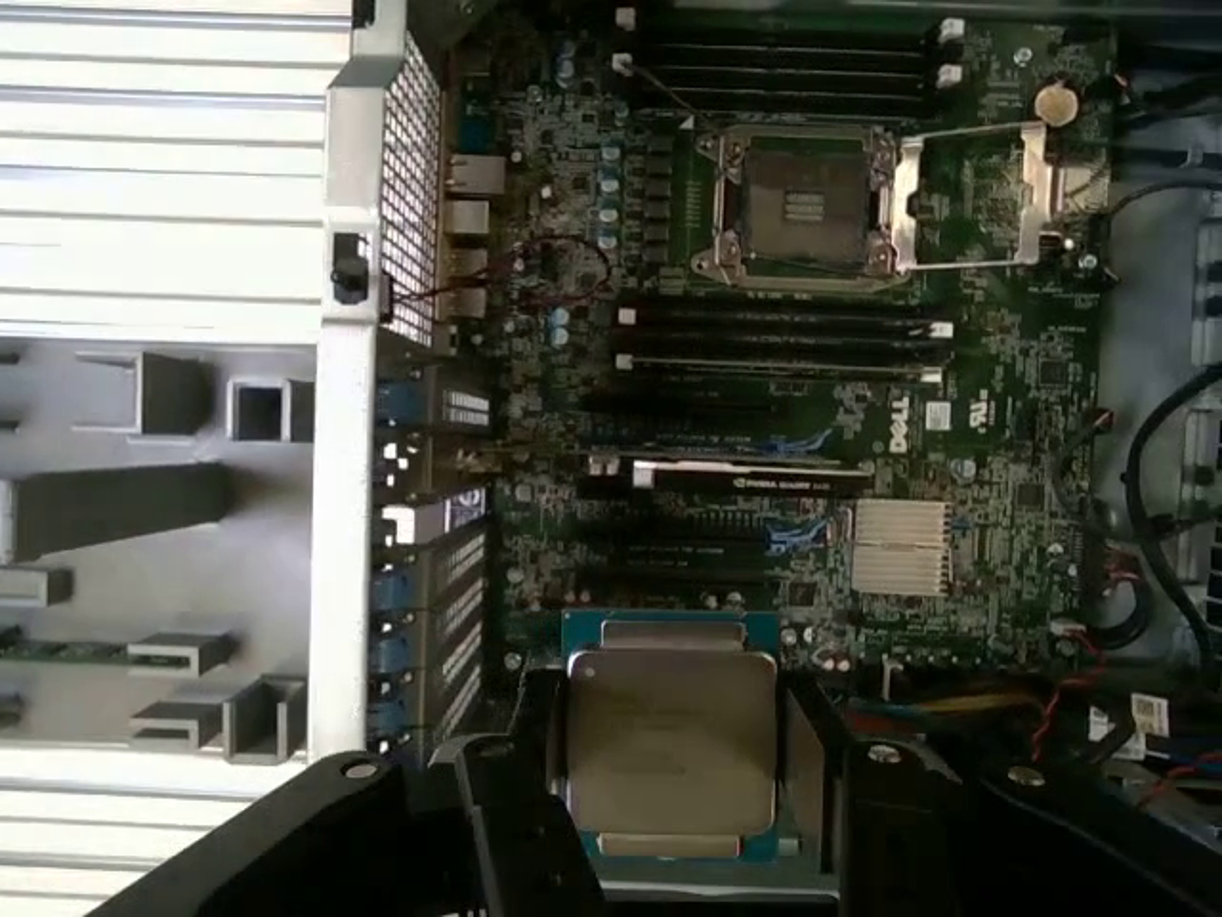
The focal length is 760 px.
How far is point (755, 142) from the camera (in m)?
0.353
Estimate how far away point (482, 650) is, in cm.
35.7
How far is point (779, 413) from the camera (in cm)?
35.9
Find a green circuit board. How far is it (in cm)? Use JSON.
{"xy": [965, 440], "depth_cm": 35.8}
